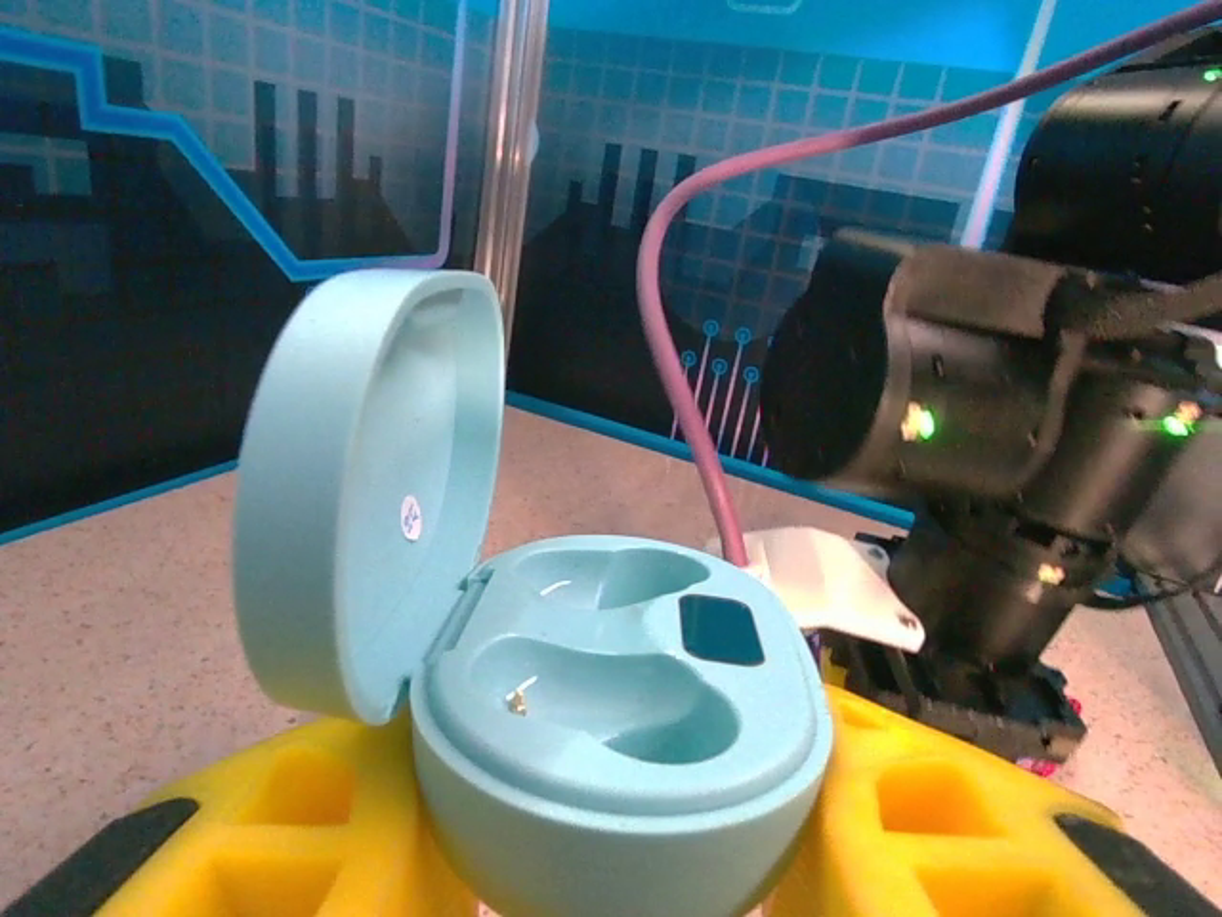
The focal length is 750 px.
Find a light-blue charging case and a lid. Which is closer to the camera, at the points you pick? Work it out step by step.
Light-blue charging case: at (621, 721), depth ≈ 7.2 cm
Lid: at (312, 545), depth ≈ 4.9 cm
Compare the depths: 4.9 < 7.2
Closer: lid
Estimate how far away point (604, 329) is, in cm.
87.0
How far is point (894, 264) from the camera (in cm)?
17.6
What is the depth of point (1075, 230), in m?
0.213
